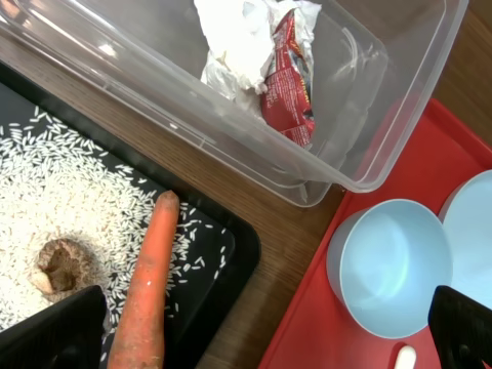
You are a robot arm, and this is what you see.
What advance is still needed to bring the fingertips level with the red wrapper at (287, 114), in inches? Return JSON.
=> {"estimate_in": 7.1}
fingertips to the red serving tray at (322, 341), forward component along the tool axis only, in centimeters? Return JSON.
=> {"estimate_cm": 14.3}
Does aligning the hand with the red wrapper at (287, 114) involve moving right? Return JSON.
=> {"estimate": true}
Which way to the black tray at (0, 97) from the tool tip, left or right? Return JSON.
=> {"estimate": "left"}
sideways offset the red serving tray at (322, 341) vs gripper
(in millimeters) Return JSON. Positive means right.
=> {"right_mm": 48}
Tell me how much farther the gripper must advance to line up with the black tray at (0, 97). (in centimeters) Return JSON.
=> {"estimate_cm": 16.3}
